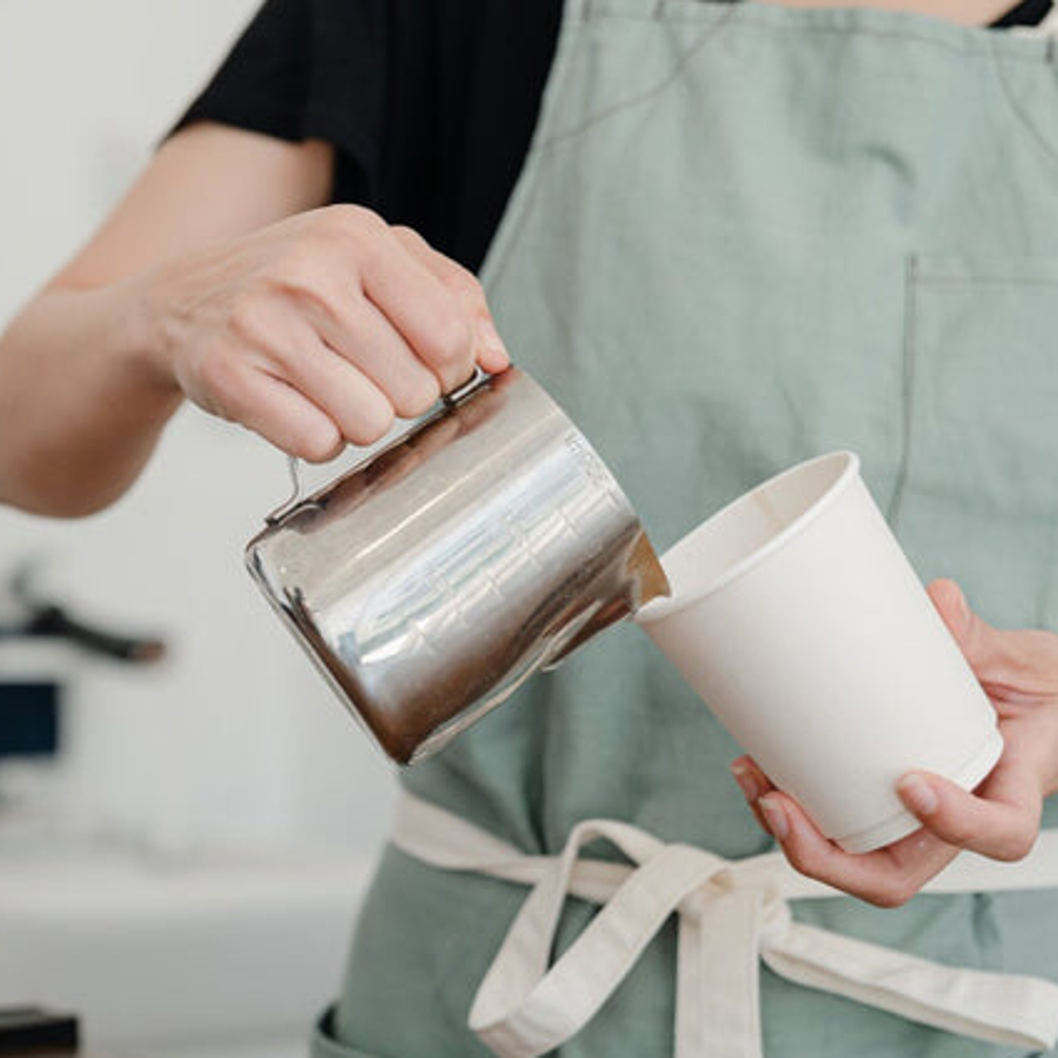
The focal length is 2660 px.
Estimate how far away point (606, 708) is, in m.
0.991
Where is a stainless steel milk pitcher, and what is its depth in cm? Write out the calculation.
Location: (456, 563)
Opposite edges: (312, 653), (606, 469)
Apparent size = sqrt((606 - 312)**2 + (653 - 469)**2) = 347 px
Physical size ~ 10.0 cm
Depth = focal length * physical size / apparent size = 2660 * 10.0 / 347 = 76.7 cm
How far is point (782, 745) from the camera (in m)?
0.808
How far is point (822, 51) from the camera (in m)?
1.026
